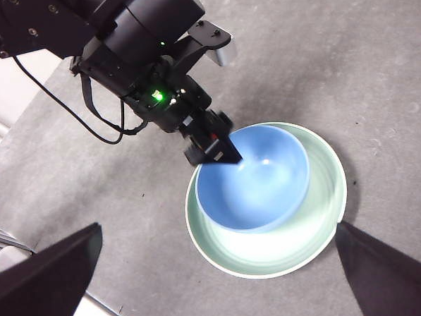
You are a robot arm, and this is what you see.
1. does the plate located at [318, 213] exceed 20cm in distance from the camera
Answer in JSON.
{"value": true}
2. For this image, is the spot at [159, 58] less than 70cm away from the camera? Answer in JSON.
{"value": true}
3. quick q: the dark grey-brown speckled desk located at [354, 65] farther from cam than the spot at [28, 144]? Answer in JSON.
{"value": false}
